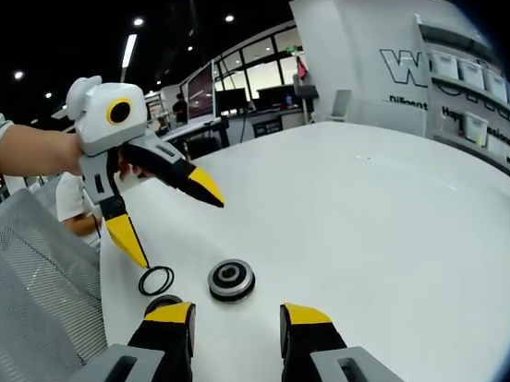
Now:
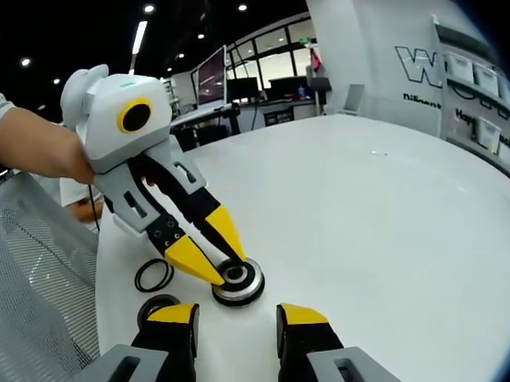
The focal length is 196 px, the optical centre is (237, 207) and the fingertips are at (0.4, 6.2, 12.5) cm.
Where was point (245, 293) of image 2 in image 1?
[237, 289]
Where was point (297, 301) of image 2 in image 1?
[299, 301]
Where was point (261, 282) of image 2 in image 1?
[252, 280]
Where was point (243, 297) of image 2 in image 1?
[236, 293]
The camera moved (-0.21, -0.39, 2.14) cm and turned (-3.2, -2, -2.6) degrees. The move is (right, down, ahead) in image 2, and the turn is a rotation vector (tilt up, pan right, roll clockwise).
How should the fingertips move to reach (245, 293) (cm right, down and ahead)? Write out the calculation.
In image 1: (237, 289)
Lens distortion: small
Corrected for the turn = (237, 289) rotated by (3.2, 2, 2.6) degrees = (240, 277)
Disparity in y = 277 − 293 = -16 px
Pixels from centre = 277 − 207 = 70 px
Depth = (focal length × move down − pixels from centre × move ahead) / disparity = (196 × (-0.39) − 70 × 2.14) / (-16) = (-76.44 − 149.8) / (-16) = -226.24 / (-16) = 14.1 cm
Right of the camera ≈ 0.6 cm
Down from the camera ≈ 6.7 cm
Offset = (right, down, depth) − fingertips = (0.6, 6.7, 14.1) − (0.4, 6.2, 12.5) = (0.2, 0.5, 1.6) cm
Is that point where the fingertips would close? no
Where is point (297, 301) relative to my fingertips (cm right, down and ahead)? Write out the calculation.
In image 1: (299, 301)
Lens distortion: too large to triangulate
Depth by eye ≈ 13.8 cm
Right of the camera ≈ 4.8 cm
Down from the camera ≈ 7.5 cm
Offset = (right, down, depth) − fingertips = (4.8, 7.5, 13.8) − (0.4, 6.2, 12.5) = (4.4, 1.3, 1.3) cm
Is that point where the fingertips would close? maybe
